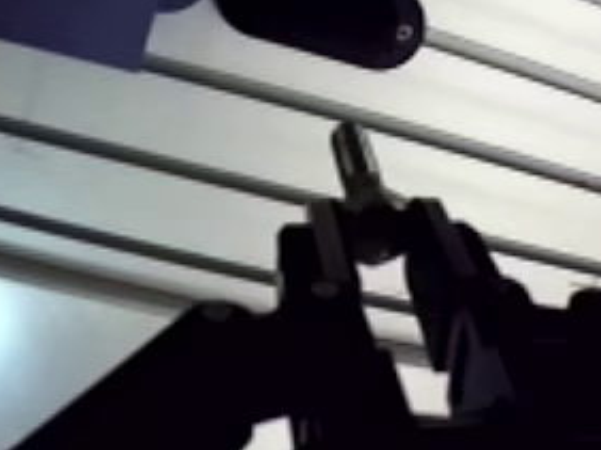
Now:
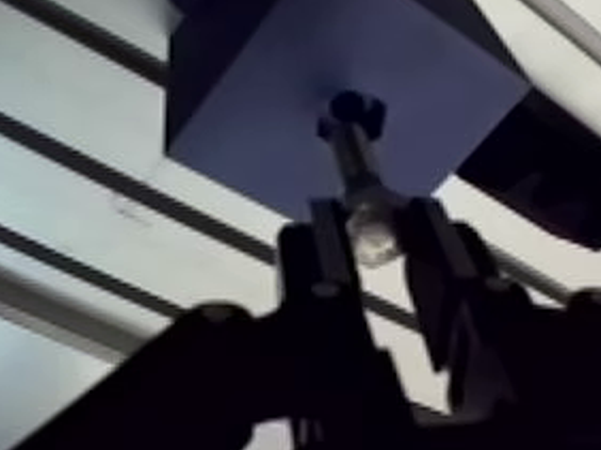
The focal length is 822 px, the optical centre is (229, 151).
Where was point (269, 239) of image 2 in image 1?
[137, 146]
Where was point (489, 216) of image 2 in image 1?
[311, 77]
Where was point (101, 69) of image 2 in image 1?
out of view
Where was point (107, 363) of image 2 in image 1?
[49, 294]
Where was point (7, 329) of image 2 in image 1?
out of view
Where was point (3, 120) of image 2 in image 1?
out of view
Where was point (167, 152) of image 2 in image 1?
out of view
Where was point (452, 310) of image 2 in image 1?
on the gripper
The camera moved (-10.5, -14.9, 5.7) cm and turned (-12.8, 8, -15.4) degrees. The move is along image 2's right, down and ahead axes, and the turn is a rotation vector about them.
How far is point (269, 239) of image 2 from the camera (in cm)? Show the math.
Same point in image 1: (137, 146)
Lens distortion: small
With the camera's turn undone = (137, 146) rotated by (12.8, -8, 15.4) degrees = (45, -84)
Parallax in y = -84 - 239 = -323 px
Pixels from centre = -84 - 151 = -235 px
Depth = (focal length * move down - pixels from centre * move ahead) / parallax = (822 * (-14.9) - (-235) * 5.7) / (-323) = (-12247.8 - (-1339.5)) / (-323) = -10908.3 / (-323) = 33.8 cm
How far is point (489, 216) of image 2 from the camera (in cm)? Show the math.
Same point in image 1: (311, 77)
Lens distortion: too large to triangulate
Estimated depth ≈ 33.7 cm
